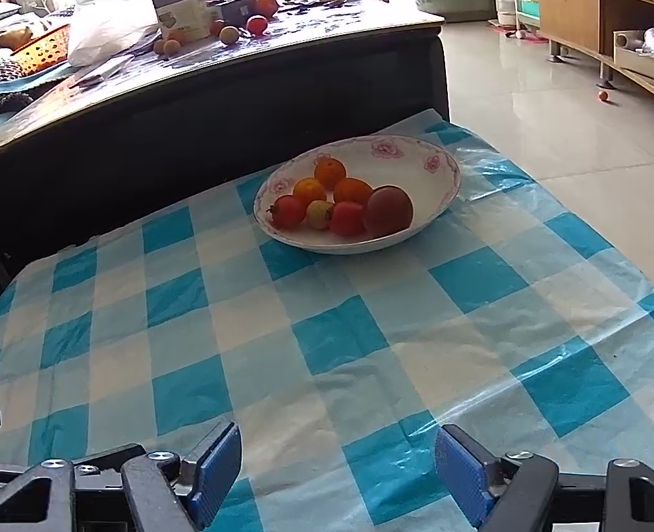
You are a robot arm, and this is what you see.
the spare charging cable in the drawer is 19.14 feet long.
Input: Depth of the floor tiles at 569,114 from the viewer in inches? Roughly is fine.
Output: 51 inches
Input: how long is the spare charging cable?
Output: 19.14 feet
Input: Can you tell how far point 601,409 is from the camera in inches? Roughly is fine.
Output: 9 inches
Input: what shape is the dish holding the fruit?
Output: oval
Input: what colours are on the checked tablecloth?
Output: the tablecloth is teal blue, light blue and off-white.
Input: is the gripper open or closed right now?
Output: it's open
